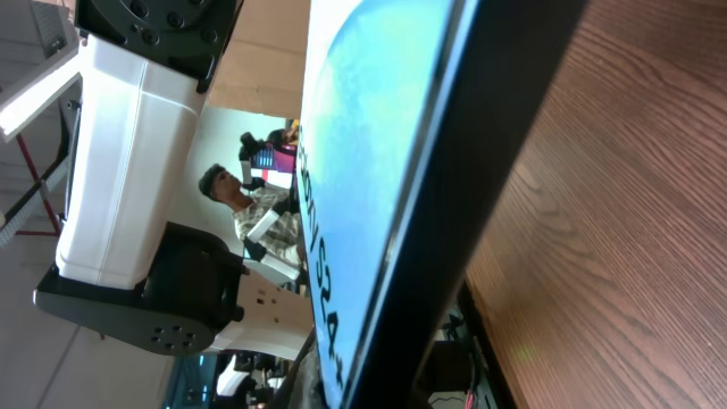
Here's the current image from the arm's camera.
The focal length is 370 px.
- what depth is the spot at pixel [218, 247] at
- about 0.324 m
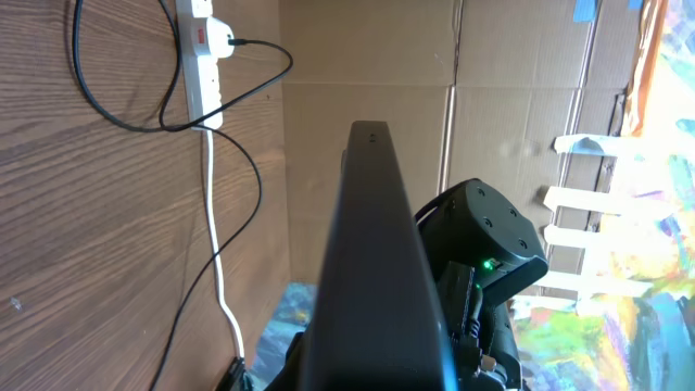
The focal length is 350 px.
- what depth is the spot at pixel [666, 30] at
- about 0.809 m
